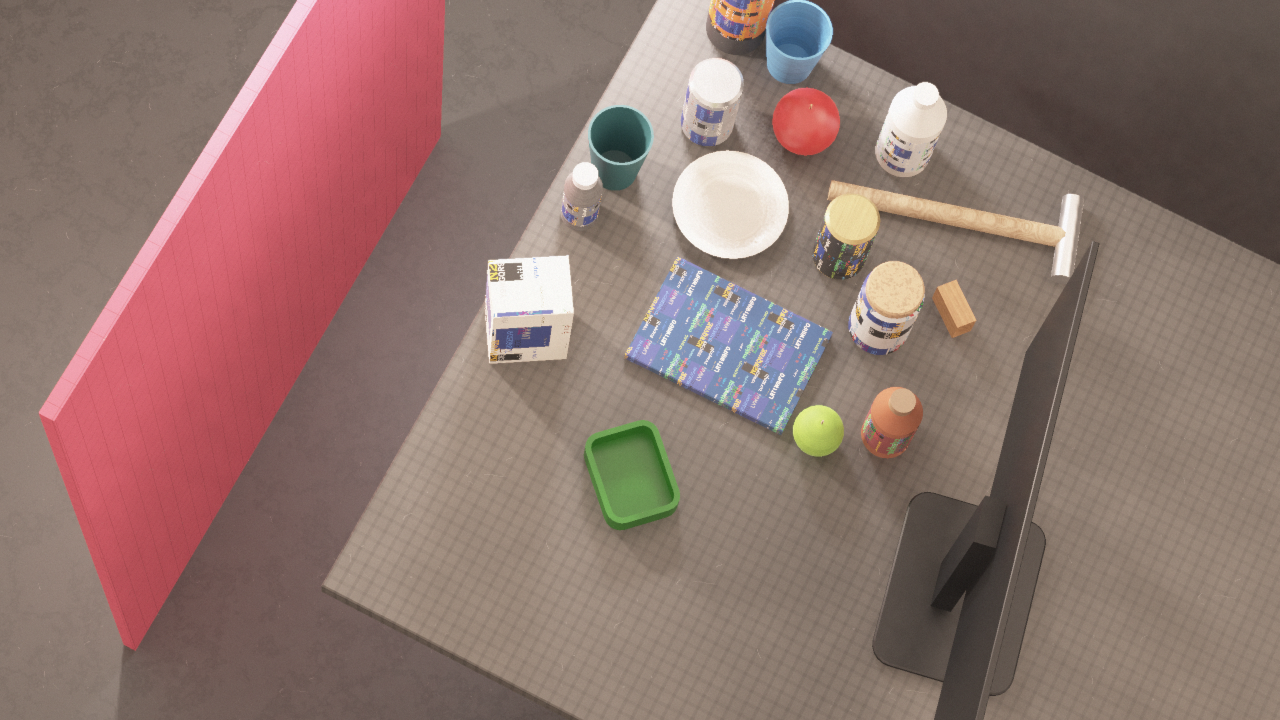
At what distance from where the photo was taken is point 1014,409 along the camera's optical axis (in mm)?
3319

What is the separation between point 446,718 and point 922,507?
1058 millimetres

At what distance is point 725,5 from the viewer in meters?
3.479

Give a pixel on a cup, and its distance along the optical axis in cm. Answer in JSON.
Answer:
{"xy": [796, 40], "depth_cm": 358.4}

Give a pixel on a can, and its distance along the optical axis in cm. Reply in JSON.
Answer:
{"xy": [712, 102], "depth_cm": 342.5}

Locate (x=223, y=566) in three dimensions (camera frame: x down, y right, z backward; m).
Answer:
(0.306, -0.617, -4.226)

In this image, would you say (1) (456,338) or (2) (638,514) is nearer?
(2) (638,514)

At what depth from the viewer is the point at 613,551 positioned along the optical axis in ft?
10.997

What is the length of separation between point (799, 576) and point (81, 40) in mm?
1735

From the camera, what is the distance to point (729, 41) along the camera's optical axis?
139.91 inches

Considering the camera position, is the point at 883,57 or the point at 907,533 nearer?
the point at 907,533

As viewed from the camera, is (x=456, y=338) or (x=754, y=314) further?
(x=456, y=338)

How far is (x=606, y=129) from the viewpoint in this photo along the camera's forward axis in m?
3.472

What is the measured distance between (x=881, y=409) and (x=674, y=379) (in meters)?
0.258

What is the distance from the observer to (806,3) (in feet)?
11.522

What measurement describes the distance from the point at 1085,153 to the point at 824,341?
30.21 inches

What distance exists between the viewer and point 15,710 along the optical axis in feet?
13.544

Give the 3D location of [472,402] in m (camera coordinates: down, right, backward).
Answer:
(0.051, -0.200, -3.401)

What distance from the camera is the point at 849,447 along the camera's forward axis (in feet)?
11.218
